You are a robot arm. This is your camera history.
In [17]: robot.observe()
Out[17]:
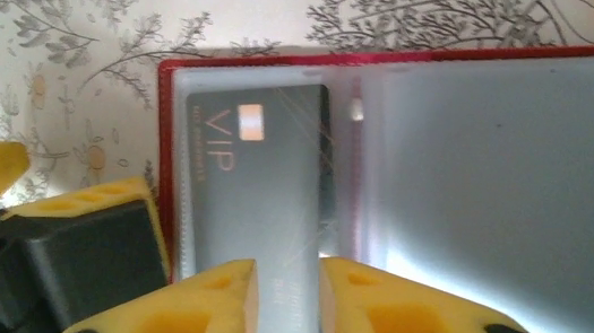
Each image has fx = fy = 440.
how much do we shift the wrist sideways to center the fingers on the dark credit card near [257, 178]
0.4 in to the left
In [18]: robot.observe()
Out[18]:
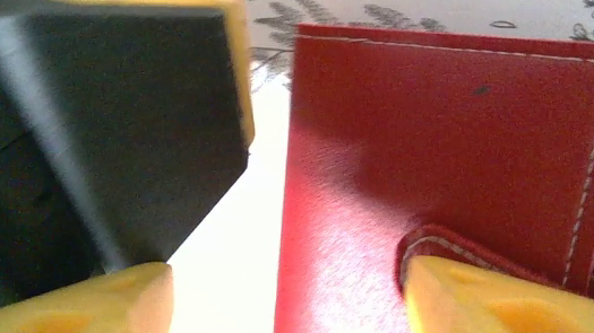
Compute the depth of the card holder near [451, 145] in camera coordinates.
3.4 in
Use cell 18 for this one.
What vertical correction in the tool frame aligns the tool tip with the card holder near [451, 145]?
1.1 in up
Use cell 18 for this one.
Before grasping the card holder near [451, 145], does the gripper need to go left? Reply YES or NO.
NO
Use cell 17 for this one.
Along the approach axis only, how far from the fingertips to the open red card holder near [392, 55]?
1.9 in
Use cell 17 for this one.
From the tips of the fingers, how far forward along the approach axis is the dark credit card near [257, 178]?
1.8 in
